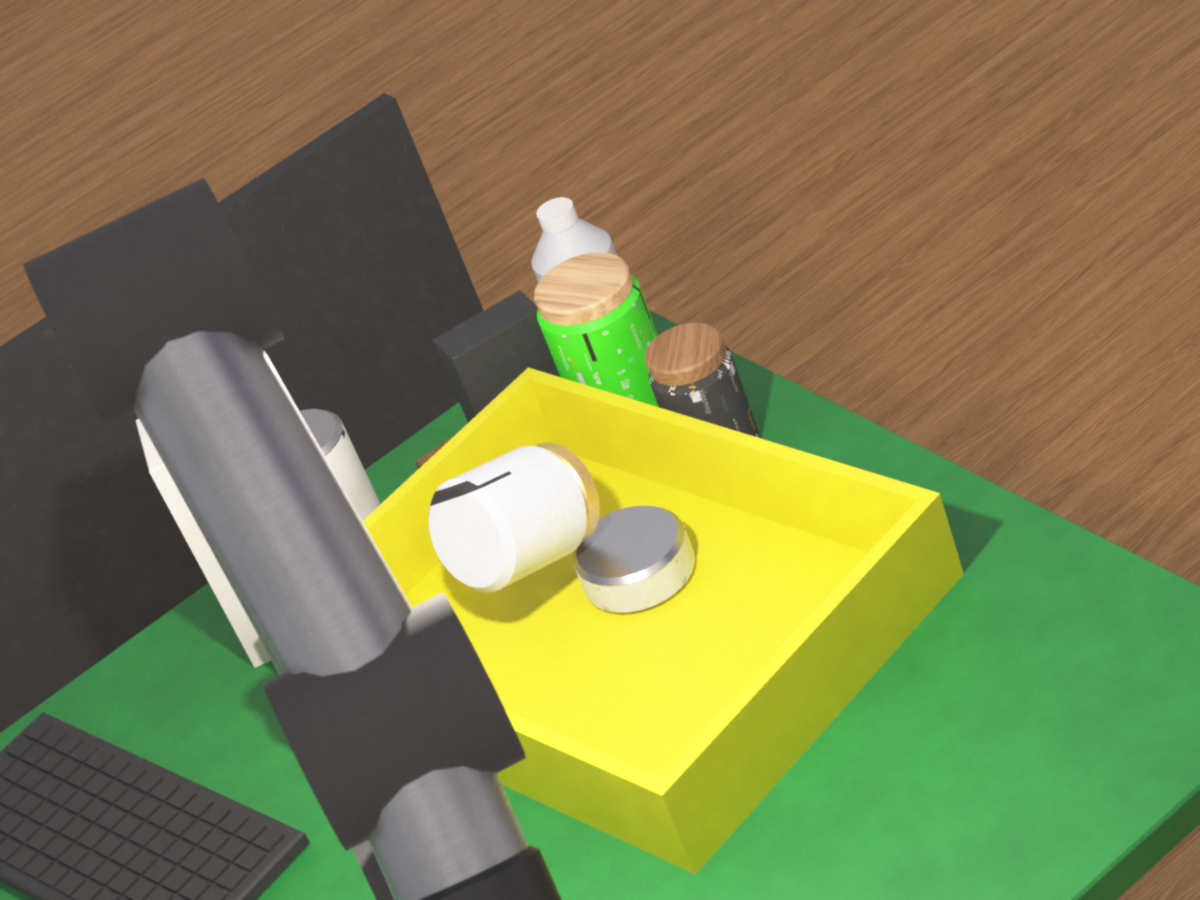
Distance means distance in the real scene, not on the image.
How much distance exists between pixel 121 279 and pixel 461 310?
4.678 feet

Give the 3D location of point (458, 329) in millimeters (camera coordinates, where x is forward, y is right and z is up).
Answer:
(2027, -111, 95)

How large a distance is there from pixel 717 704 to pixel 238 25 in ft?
10.492

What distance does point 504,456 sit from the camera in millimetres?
1833

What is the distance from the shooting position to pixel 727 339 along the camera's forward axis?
3.480 meters

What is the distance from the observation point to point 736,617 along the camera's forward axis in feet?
5.943

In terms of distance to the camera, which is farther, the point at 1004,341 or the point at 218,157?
the point at 218,157

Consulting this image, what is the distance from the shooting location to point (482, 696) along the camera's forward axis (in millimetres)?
1038

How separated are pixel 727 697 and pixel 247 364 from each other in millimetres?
751

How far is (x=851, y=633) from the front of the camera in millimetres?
1699

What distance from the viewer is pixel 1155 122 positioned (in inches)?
140.37

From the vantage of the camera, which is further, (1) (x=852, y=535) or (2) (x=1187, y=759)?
(1) (x=852, y=535)

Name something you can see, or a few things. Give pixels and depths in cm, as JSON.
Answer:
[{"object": "keyboard", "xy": [125, 826], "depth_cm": 181.8}, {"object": "can", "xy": [634, 559], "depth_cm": 183.9}]

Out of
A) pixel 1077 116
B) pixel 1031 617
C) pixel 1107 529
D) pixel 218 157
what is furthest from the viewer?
pixel 218 157

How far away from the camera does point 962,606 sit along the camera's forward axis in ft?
5.754

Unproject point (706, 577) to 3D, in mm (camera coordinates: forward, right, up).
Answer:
(1855, 77, -92)

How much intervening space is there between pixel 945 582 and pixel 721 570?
17.5 centimetres

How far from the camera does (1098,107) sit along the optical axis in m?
3.638
